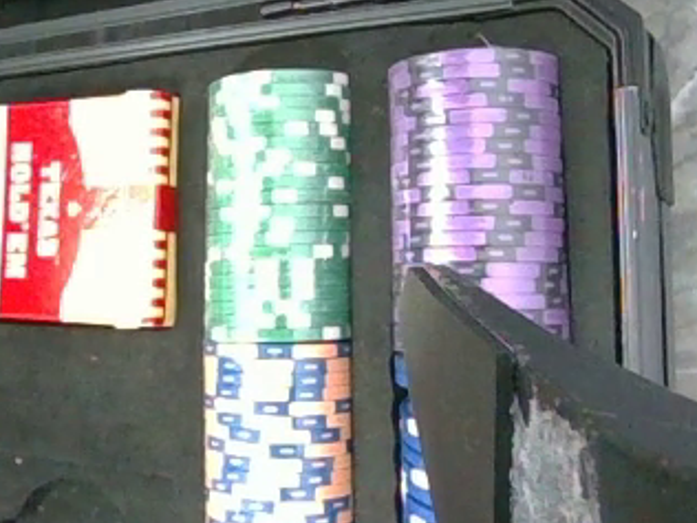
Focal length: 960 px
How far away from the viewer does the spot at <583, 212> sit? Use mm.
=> 222 mm.
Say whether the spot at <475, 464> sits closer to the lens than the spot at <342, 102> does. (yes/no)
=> Yes.
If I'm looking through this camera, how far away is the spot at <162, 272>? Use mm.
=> 258 mm.
